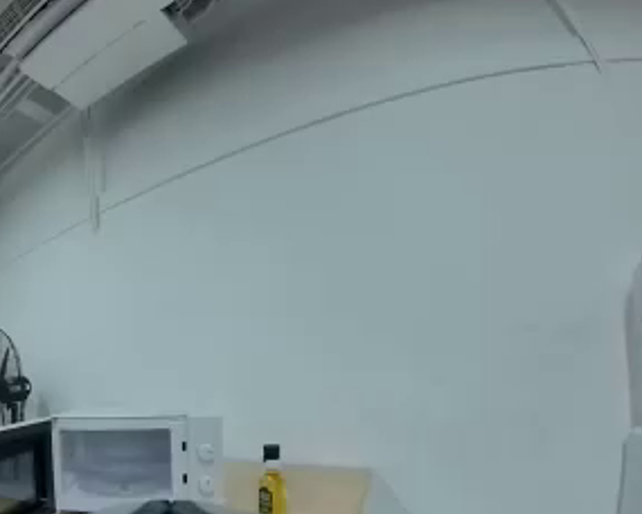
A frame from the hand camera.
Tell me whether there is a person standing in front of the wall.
No, nobody is standing in front of the wall.
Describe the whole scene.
A big, mostly bare pale wall fills the view, with thin lines running across it and ceiling fixtures at the top left. Along the bottom are a white microwave, part of a dark-fronted appliance to its left, and a dark-capped bottle of yellow liquid to its right. Some black items stand at the left edge, and a pale object is partly visible at the right edge.
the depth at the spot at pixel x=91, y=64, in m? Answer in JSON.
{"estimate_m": 1.56}
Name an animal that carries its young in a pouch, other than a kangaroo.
A wombat carries its young in a pouch.
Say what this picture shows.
It shows a large pale wall with a white microwave and a bottle of yellow liquid along the bottom edge.
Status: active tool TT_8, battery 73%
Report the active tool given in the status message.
The active tool is TT_8.
